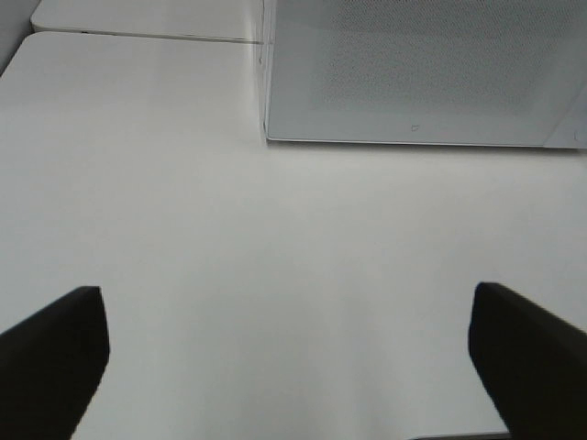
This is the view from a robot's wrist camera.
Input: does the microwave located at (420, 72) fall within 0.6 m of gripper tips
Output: yes
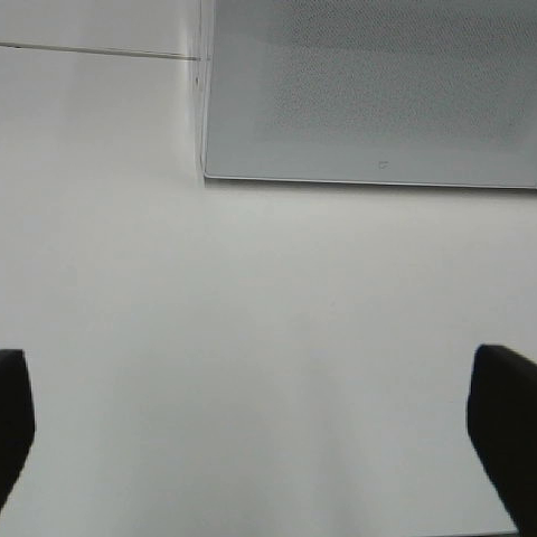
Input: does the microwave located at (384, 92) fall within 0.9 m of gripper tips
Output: yes
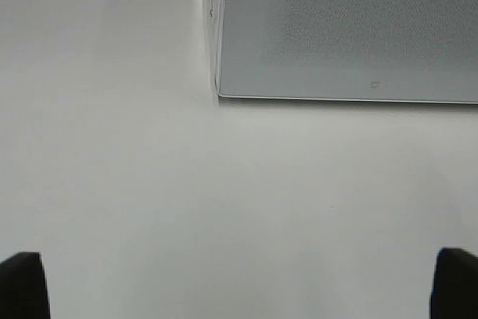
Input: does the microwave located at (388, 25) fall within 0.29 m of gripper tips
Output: no
